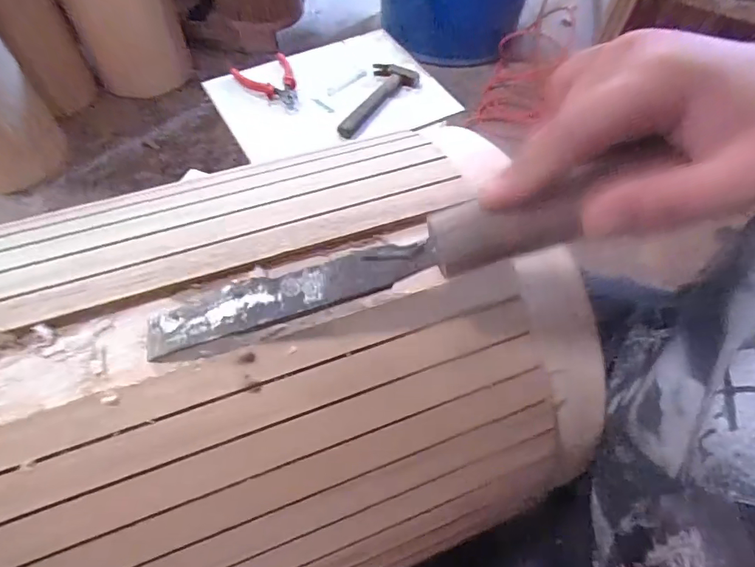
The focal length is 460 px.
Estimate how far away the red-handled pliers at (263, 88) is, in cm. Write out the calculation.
Opposite edges: (231, 73), (293, 74)
Real size across the view ≈ 11.5 cm
Apparent size = √((293 − 231)² + (74 − 73)²) = 62 px
Distance from the camera = focal length × real size / apparent size = 460 × 11.5 / 62 = 85.3 cm
